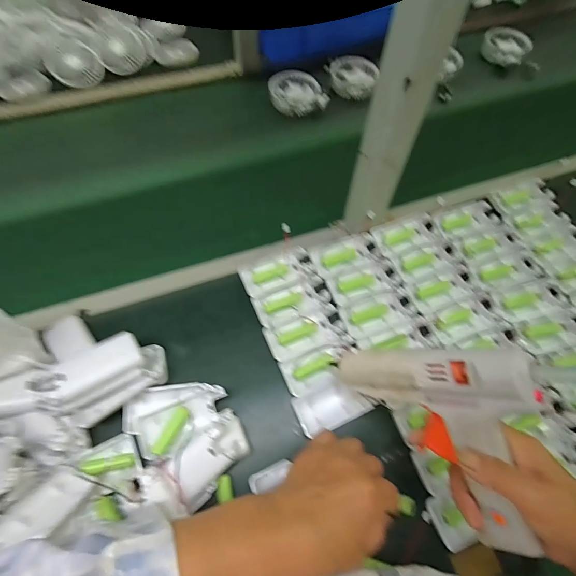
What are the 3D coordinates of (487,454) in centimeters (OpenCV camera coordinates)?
(16.4, 13.6, 27.3)

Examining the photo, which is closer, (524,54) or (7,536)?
(7,536)

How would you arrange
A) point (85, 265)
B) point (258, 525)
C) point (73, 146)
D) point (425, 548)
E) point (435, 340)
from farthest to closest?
point (73, 146) > point (85, 265) > point (435, 340) > point (425, 548) > point (258, 525)

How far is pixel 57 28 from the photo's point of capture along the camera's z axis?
631mm

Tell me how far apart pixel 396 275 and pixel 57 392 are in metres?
0.409

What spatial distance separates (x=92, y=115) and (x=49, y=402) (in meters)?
0.542

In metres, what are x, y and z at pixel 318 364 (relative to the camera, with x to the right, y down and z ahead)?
(0.036, 0.091, 0.394)

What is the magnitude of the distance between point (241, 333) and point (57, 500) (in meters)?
0.239

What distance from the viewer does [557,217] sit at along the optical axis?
479 millimetres

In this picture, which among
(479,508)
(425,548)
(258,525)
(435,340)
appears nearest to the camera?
(258,525)

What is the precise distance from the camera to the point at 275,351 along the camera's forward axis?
0.404m

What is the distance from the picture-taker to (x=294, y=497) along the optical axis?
0.815 ft

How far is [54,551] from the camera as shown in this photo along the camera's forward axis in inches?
7.99

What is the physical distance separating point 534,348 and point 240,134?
1.936 feet

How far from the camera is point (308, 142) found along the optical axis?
0.616 m

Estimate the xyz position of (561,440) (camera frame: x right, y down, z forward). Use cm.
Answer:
(30.8, 17.2, 37.4)

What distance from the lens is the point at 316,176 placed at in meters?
0.640

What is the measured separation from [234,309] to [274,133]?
37.8cm

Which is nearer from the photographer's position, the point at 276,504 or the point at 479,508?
the point at 276,504

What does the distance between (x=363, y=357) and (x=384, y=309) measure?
115mm

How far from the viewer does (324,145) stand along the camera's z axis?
0.610 metres

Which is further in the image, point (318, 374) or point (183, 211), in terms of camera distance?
point (183, 211)

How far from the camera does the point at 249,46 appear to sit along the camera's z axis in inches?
24.63
